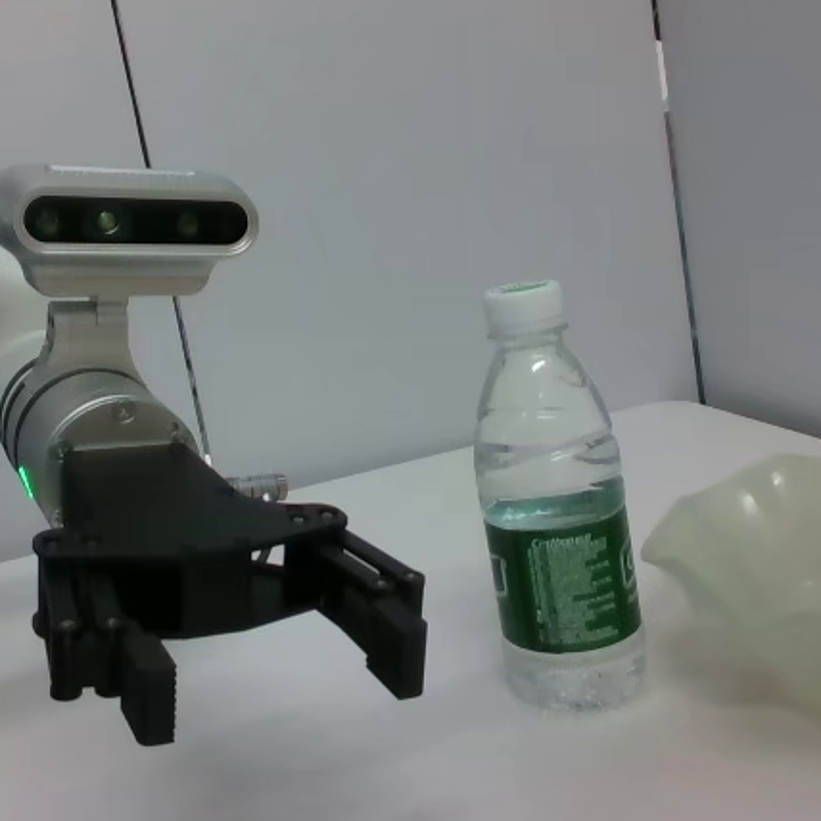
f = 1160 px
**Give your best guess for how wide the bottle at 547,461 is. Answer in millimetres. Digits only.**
57

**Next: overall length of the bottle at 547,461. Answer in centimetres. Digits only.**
17.8

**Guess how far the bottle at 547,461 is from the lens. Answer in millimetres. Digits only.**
470

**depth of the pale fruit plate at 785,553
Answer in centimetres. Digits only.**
54.5

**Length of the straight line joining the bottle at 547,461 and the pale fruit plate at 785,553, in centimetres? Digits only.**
15.4

